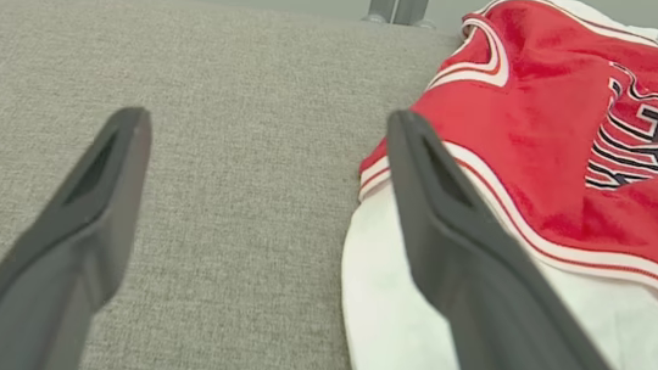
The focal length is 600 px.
Please tell me the depth of point (534,175) as seen from the camera. Answer in mm. No need to be exact.

286 mm

Please tell me the depth of point (177,209) as seen from the camera. Answer in mm. No need to be exact.

263 mm

Please tell me the depth of point (434,287) as seen from the camera. Answer in mm. No need to be exact.

88 mm

Please tell me the depth of point (234,104) as seen from the camera. Answer in mm. No need to be exact.

331 mm

Please tell me the depth of point (73,275) as seen from the camera. Answer in mm. No need to be exact.

74 mm

Please tell me the depth of point (213,335) as seen from the camera. Answer in mm. No need to be exact.

225 mm

How far does point (373,108) lie from the point of view of this shot? Answer in mm. No need to be exact.

349 mm

